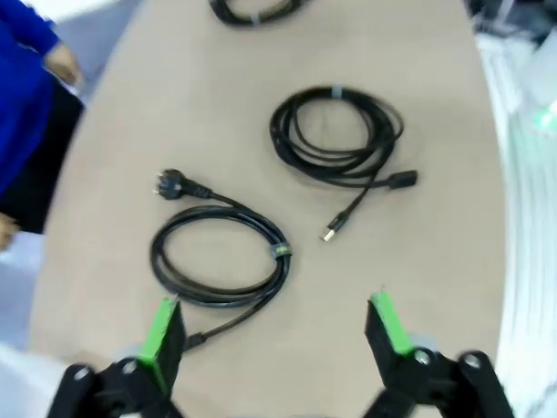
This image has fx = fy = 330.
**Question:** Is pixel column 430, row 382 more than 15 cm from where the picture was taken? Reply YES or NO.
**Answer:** NO

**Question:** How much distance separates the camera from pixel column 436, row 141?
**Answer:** roughly 35.0 cm

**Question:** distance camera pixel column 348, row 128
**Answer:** roughly 37.1 cm

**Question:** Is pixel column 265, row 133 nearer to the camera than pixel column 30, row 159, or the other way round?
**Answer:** pixel column 265, row 133

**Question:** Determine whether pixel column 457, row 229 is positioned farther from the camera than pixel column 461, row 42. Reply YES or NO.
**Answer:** NO

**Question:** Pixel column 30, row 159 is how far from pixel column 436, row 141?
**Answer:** roughly 70.1 cm

